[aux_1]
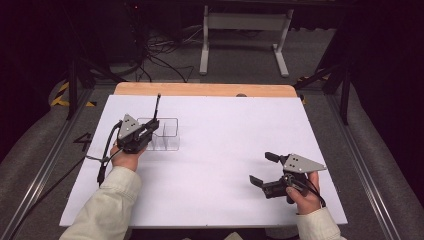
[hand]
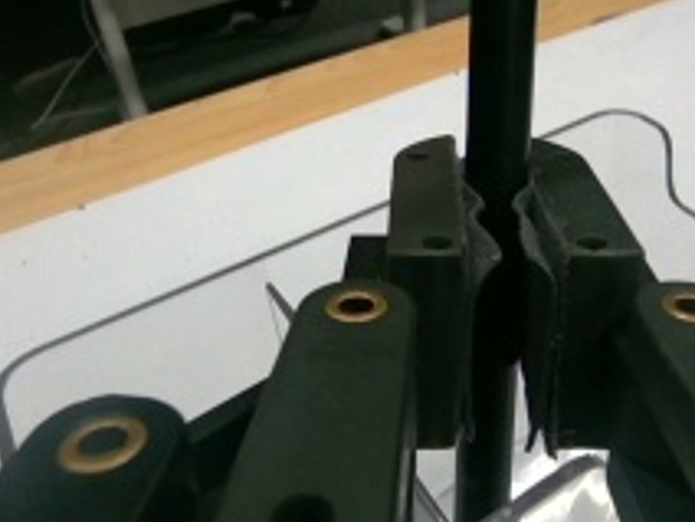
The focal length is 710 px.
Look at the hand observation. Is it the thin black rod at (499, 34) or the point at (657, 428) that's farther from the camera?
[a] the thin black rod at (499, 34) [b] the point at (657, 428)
a
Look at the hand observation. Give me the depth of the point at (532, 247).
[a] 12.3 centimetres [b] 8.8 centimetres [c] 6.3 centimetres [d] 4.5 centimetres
b
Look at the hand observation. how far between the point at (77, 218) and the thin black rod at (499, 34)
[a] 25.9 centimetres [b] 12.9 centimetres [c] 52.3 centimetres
a
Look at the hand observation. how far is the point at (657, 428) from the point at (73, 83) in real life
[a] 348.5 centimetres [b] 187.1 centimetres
b
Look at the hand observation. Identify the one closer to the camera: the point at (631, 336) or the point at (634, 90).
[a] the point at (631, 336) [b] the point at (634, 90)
a
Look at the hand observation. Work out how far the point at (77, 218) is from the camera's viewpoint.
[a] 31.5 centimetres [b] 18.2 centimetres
a
